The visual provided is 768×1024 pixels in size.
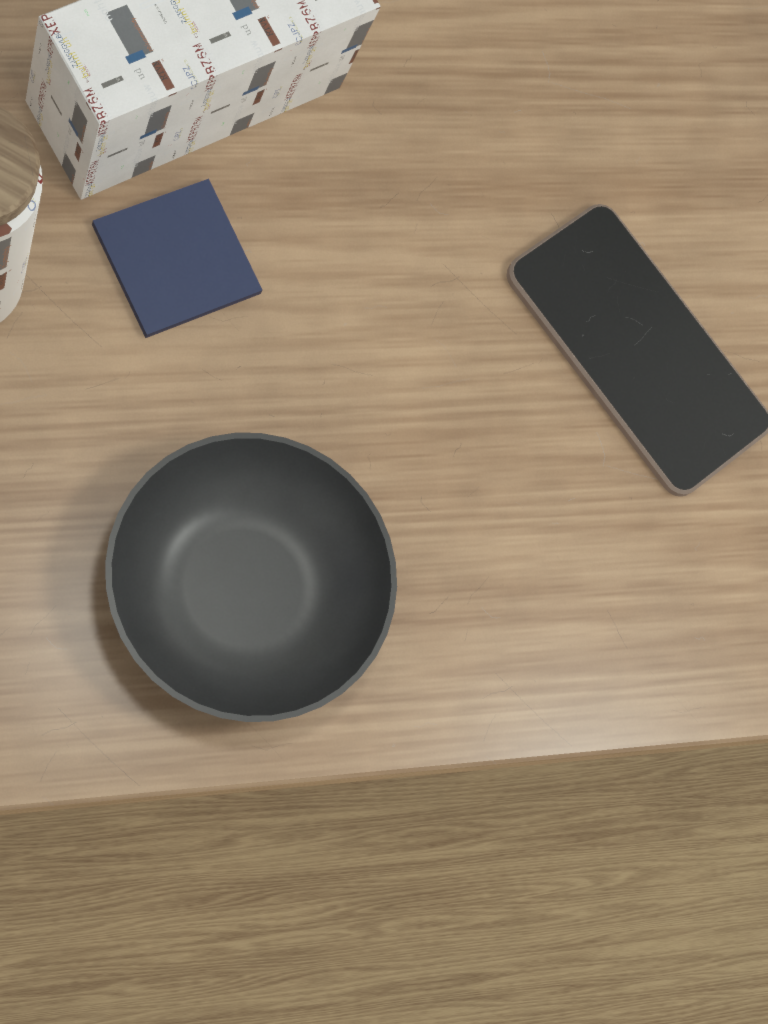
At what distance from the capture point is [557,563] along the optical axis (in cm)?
101.7

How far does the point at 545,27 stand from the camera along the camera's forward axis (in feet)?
3.587

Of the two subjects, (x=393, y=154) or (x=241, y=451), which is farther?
(x=393, y=154)

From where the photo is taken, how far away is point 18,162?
32.93 inches

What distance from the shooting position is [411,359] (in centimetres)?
102.4

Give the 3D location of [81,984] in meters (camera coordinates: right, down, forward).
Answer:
(-0.242, 0.378, 1.536)

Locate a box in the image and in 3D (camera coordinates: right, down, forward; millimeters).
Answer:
(179,75), at (-99, -211, 928)

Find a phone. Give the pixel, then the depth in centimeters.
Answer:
(639,349), 105.0 centimeters

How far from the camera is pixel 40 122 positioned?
0.998m

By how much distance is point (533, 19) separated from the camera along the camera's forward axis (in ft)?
3.585

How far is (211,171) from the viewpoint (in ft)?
3.352

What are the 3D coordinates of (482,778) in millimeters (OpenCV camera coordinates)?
(85, 230, 1658)

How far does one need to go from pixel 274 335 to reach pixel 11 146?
211 millimetres

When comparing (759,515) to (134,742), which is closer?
(134,742)

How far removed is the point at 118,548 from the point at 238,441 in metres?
0.081

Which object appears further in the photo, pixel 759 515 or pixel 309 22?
pixel 759 515

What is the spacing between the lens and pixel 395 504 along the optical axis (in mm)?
1002

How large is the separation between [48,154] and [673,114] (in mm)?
357

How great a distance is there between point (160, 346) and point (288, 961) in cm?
74.5
